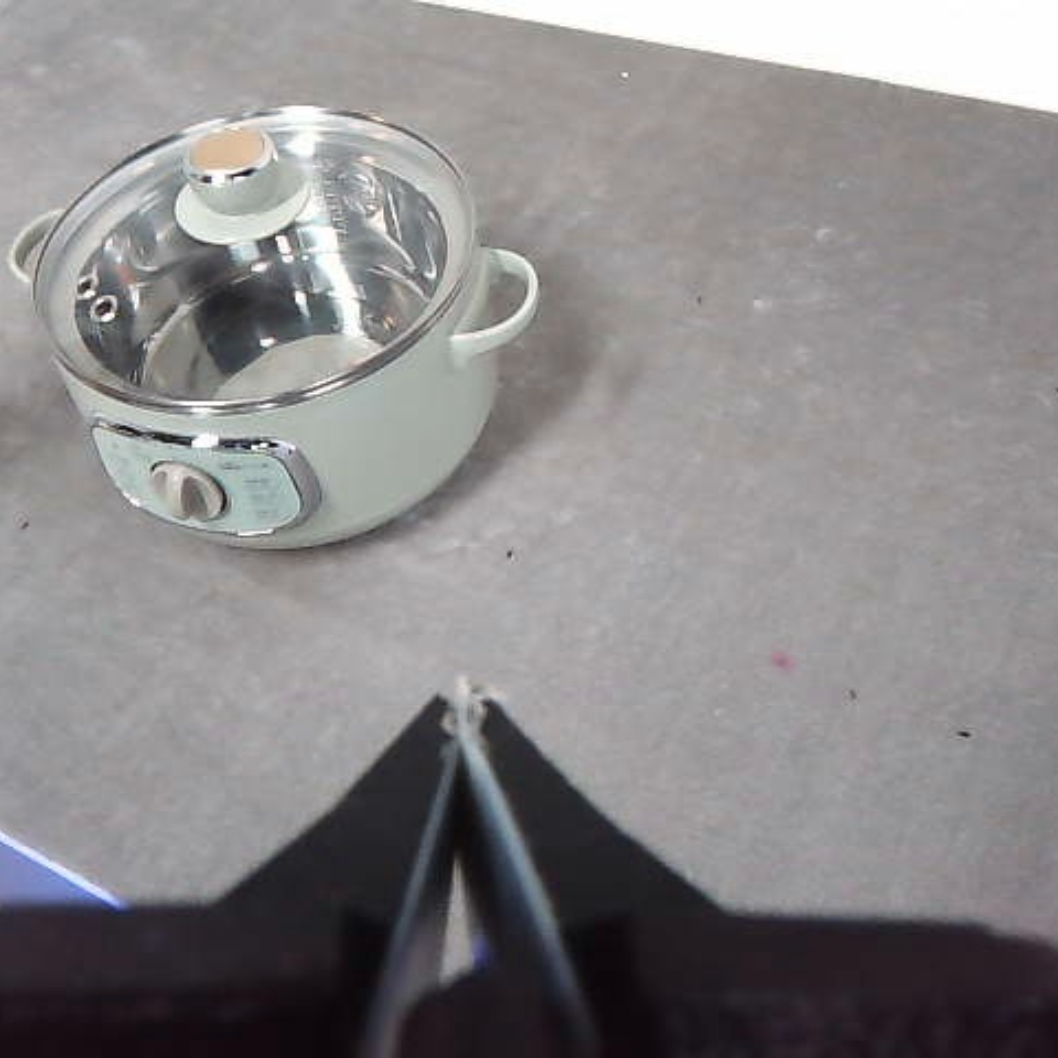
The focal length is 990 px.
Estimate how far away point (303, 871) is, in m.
0.08
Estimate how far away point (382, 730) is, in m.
0.51
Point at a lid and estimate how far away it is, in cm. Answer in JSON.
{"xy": [261, 258], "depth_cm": 60.1}
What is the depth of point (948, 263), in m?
0.66
